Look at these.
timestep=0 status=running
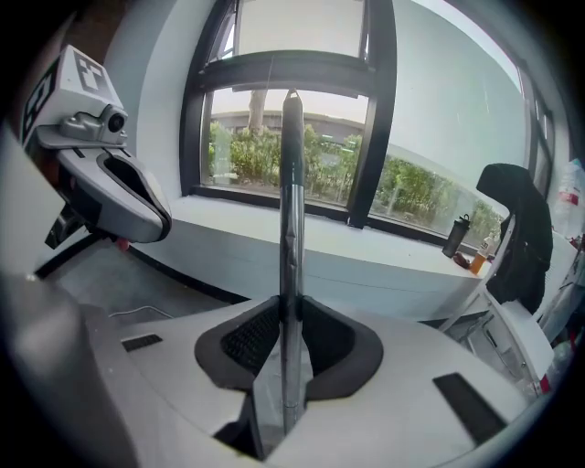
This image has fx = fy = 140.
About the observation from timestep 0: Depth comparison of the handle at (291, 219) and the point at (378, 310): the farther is the point at (378, 310).
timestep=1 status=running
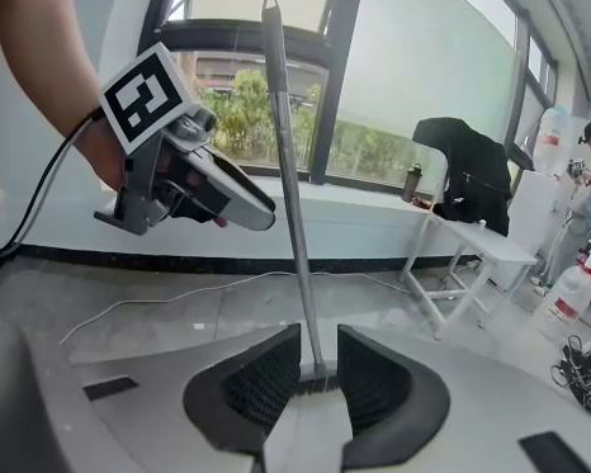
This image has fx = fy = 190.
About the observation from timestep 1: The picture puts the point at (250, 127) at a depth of 91.0 centimeters.
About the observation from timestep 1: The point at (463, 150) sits 58.4 centimeters from the camera.
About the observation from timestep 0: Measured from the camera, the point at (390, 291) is 40.0 centimeters away.
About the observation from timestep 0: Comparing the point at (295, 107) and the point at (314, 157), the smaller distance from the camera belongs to the point at (295, 107).
